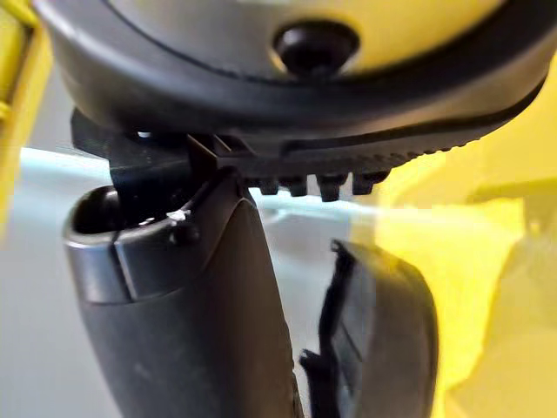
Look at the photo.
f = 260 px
At what distance from the camera does pixel 312,109 appear?
I'd say 56 millimeters.
Is pixel 254,212 in front of pixel 200,191, as seen from the camera?
No.
How far from the camera would you say pixel 506,213 is?
The depth is 101 millimeters.
